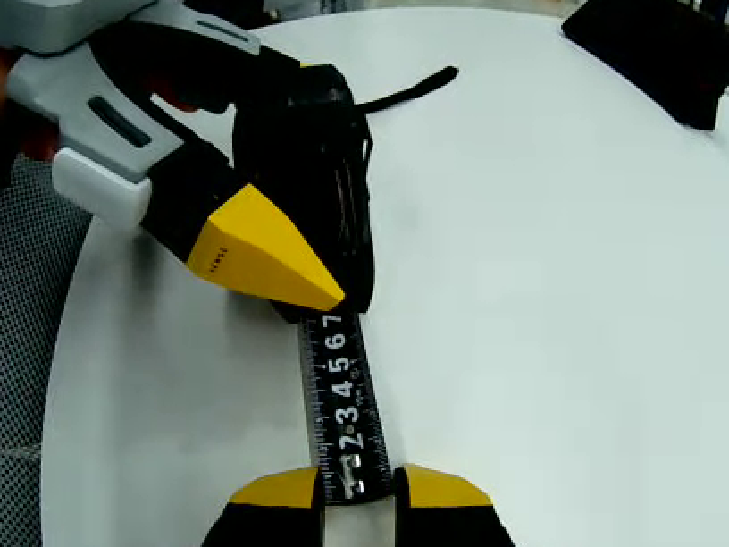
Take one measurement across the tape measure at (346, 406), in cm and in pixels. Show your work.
Actual size ≈ 2.2 cm
Opposite edges: (308, 415), (374, 401)
Apparent size = sqrt((374 - 308)^2 + (415 - 401)^2) = 67 px
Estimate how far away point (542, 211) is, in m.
0.19
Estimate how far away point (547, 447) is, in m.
0.12
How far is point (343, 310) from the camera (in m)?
0.15
